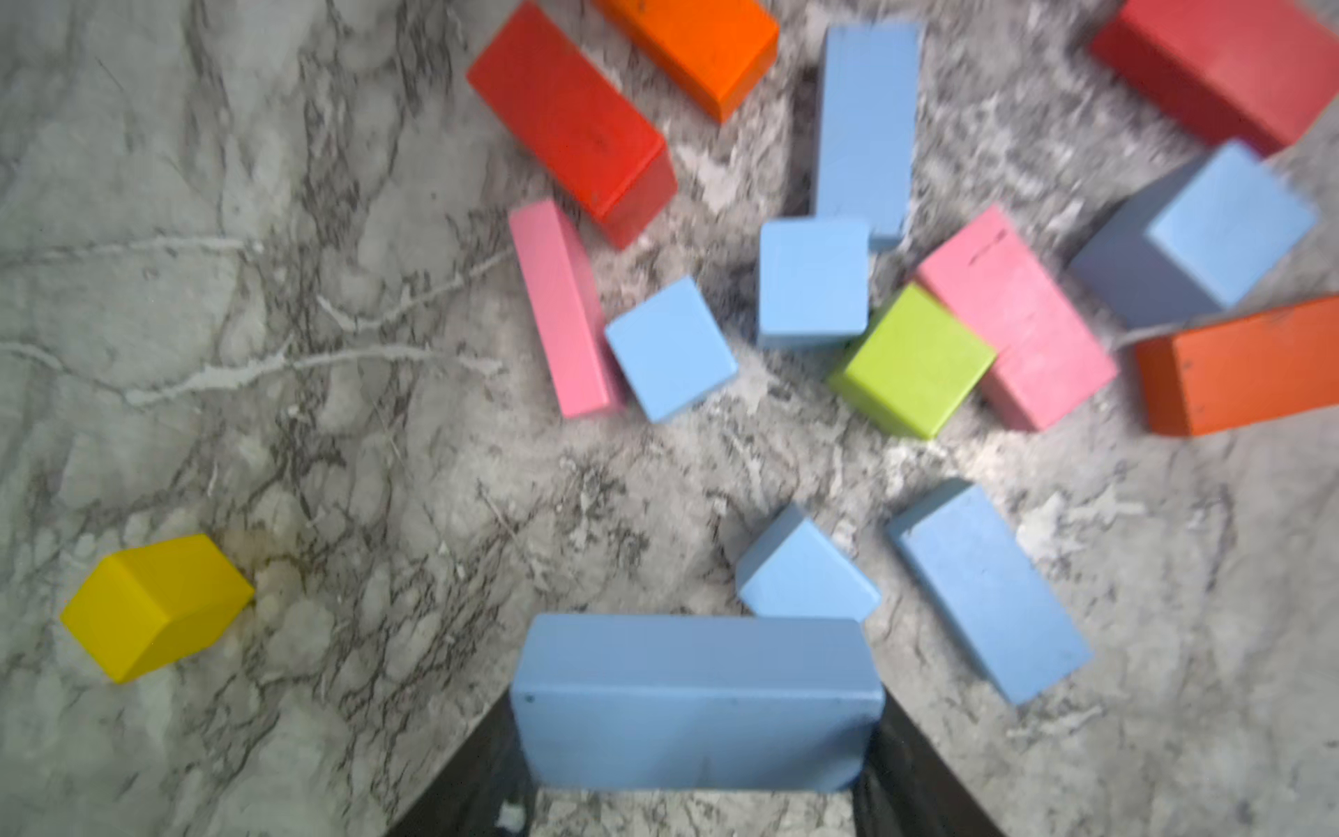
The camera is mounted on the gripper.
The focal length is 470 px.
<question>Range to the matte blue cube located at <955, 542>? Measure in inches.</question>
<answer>Roughly 5.5 inches from the viewpoint.</answer>
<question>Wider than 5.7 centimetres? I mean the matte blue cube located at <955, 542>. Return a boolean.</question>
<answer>false</answer>
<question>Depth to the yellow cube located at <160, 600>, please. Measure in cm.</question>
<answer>Roughly 15.0 centimetres from the viewpoint.</answer>
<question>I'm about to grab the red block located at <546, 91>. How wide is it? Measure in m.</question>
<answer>Close to 0.028 metres.</answer>
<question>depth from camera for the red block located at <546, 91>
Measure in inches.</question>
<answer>Somewhere near 5.3 inches.</answer>
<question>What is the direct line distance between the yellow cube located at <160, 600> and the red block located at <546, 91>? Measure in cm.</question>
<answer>I'd say 19.2 centimetres.</answer>
